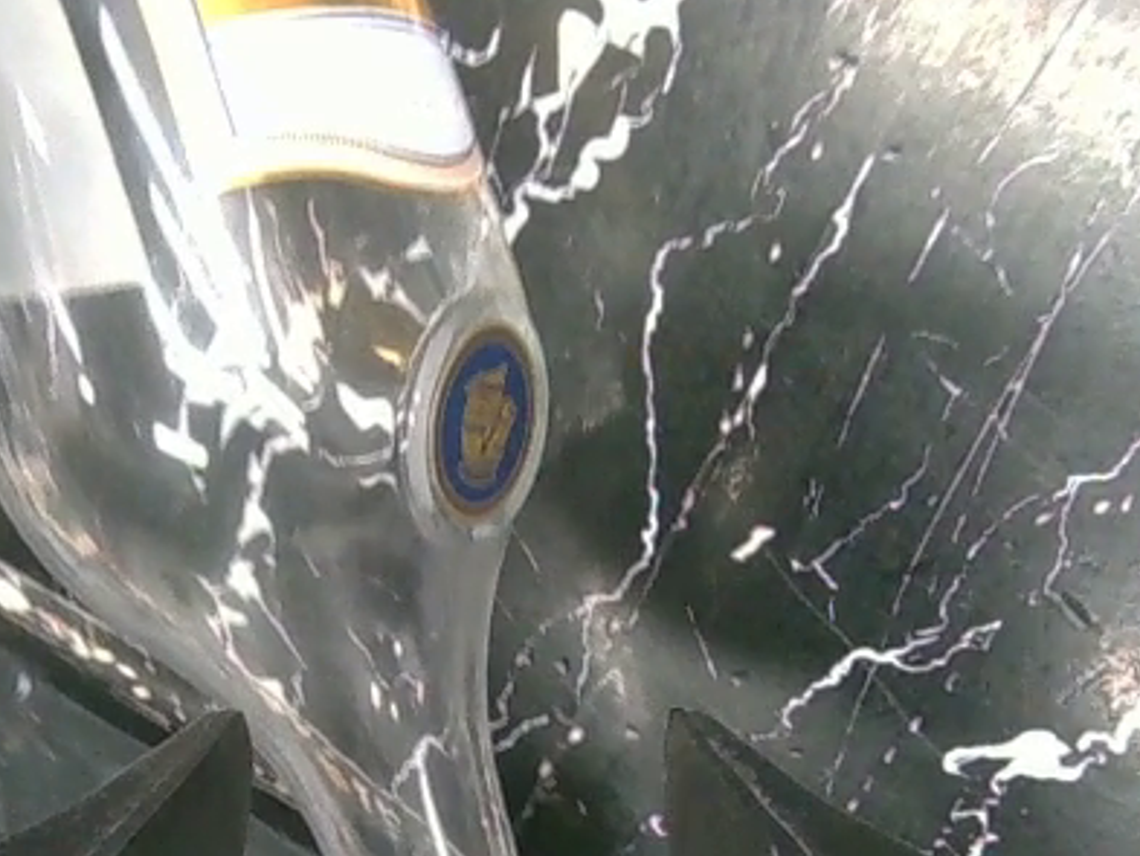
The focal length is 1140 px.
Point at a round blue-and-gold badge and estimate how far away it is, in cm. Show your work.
Position in the image: (485, 390)
Edge pixels: (484, 332), (484, 515)
Span in the image = 515 − 332 = 183 px
True span ≈ 2.6 cm
Distance from the camera = focal length × true span ÷ span in the image = 1140 × 2.6 ÷ 183 = 16.2 cm
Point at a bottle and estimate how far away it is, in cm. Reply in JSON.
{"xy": [195, 213], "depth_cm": 14.4}
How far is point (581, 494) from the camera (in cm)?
22.1
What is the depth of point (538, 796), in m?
0.24
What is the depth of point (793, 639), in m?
0.21
